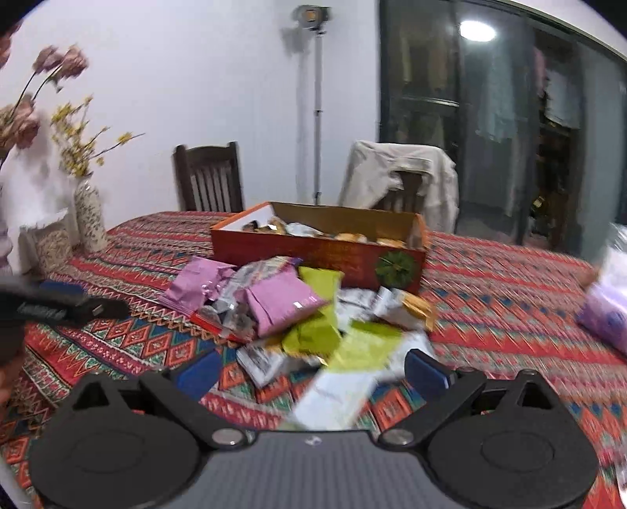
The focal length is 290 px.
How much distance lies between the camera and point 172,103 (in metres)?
0.793

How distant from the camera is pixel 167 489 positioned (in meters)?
0.036

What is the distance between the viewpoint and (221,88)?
100.7 centimetres

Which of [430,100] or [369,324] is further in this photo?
[430,100]

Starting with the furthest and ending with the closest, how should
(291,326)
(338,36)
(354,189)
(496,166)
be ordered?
(496,166)
(338,36)
(354,189)
(291,326)

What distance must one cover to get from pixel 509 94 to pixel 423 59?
0.814 meters

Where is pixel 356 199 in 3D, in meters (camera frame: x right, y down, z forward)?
(0.189, -0.375, 1.262)

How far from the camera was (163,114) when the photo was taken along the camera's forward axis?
2.537 ft

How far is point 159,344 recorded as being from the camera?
0.278m

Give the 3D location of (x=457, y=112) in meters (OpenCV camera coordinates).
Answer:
(0.956, -1.147, 1.537)

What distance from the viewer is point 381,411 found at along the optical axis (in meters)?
0.212

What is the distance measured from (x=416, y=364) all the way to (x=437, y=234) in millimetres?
602

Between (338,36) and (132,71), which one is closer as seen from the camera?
(132,71)

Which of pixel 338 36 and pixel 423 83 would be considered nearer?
pixel 338 36

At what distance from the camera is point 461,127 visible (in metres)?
1.569

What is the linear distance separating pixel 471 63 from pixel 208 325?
2.410 metres

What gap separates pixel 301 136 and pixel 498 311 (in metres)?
1.683

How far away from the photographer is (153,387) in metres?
0.072

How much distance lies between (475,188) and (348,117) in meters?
1.117

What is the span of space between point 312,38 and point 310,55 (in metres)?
0.143

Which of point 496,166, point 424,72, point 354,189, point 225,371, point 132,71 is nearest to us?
point 225,371

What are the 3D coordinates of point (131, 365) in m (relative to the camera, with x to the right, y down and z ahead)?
(-0.185, 0.083, 0.244)

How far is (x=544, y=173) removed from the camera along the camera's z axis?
2.392 m
